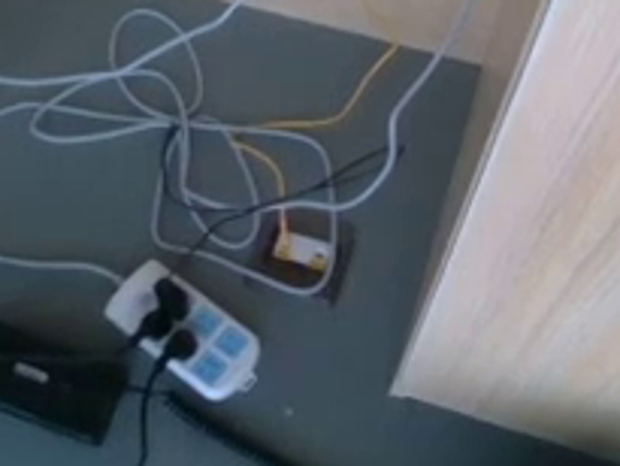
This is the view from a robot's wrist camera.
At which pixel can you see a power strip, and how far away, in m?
x=192, y=343, 1.025 m
